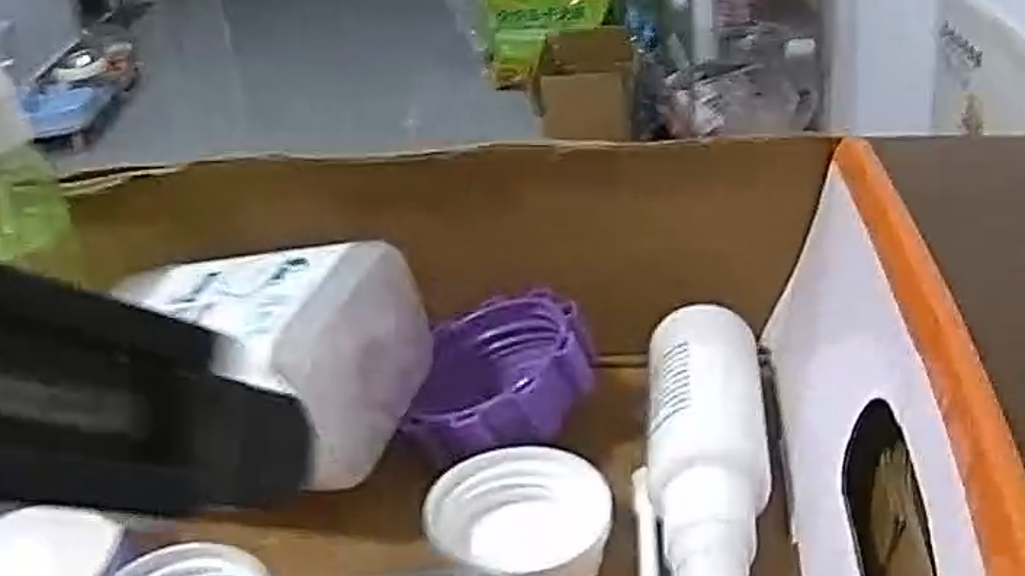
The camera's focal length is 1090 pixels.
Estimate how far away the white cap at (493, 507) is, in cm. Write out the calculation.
Actual size ≈ 4.2 cm
Opposite edges: (425, 496), (612, 527)
Apparent size = sqrt((612 - 425)^2 + (527 - 496)^2) = 190 px
Distance = focal length * actual size / apparent size = 1090 * 4.2 / 190 = 24.1 cm
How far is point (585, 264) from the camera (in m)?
0.28
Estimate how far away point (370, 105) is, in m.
2.70
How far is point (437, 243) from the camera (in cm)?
29.0
